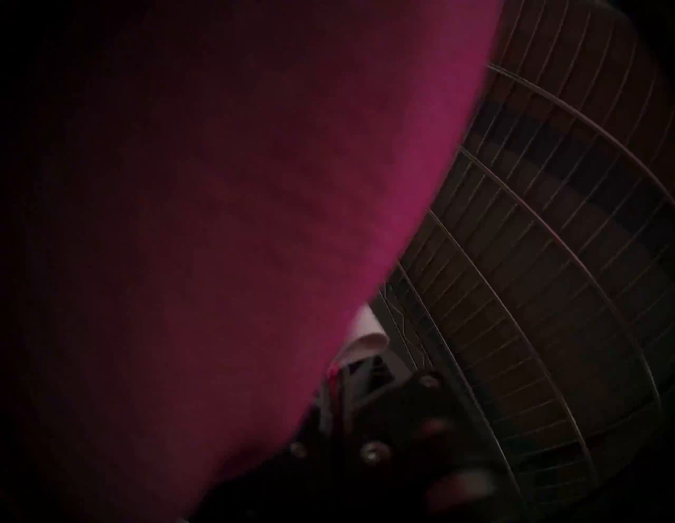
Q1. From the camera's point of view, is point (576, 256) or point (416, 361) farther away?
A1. point (416, 361)

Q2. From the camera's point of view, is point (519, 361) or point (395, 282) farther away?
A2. point (395, 282)

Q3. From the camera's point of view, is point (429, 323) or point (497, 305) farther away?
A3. point (429, 323)

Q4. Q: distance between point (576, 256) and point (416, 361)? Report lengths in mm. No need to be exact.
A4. 230

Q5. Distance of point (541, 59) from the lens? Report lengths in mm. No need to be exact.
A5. 141

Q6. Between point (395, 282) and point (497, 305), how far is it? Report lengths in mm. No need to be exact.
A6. 166

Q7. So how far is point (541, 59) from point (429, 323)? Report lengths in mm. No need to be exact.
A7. 283

